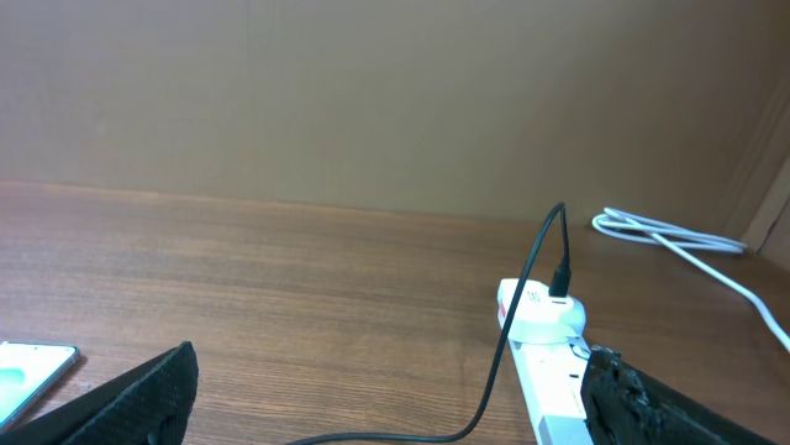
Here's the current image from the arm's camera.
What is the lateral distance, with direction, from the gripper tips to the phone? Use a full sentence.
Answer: The lateral shift required before the jaws line up with the phone is 27.9 centimeters to the left.
